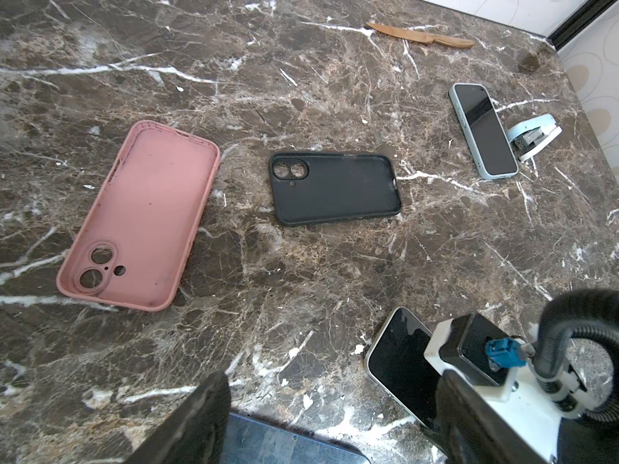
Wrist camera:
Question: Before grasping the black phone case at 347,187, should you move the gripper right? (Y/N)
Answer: Y

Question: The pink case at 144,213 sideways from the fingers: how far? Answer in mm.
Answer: left: 155 mm

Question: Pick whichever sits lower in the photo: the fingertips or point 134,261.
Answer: the fingertips

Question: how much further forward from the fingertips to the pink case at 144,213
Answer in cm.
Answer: approximately 14.8 cm

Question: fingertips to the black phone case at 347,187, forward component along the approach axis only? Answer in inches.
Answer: approximately 9.0 in

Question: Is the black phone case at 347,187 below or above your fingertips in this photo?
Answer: above

